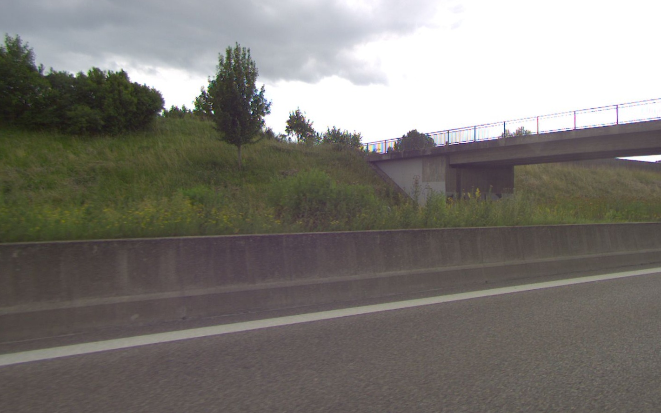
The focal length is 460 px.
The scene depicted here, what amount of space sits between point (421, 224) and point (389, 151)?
34.9 metres

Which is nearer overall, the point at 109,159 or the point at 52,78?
the point at 109,159

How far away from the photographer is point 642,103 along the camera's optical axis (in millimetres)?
25405

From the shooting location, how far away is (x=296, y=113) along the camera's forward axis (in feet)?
255

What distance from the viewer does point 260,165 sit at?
38107 mm

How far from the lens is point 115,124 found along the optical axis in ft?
124

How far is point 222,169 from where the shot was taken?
117 feet

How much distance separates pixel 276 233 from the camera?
241 inches

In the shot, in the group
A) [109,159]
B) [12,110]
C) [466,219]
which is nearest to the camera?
[466,219]

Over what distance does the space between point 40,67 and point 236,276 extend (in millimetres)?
38067

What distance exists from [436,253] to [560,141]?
28.3 meters

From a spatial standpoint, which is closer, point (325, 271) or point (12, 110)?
point (325, 271)

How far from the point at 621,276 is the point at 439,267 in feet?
11.7

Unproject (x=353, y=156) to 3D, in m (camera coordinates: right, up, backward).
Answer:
(2.23, 4.51, -43.24)

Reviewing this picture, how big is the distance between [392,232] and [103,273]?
156 inches

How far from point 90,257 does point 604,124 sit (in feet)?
101

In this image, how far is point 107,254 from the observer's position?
507cm

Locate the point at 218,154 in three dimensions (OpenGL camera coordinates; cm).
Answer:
(-927, 417, -3813)

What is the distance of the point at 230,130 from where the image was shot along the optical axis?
36506 millimetres

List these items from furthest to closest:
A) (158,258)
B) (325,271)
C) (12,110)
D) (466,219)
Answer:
(12,110) → (466,219) → (325,271) → (158,258)

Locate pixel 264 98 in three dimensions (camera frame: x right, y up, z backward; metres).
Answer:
(-5.28, 8.29, -36.51)

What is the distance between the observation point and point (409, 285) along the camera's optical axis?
23.1 feet
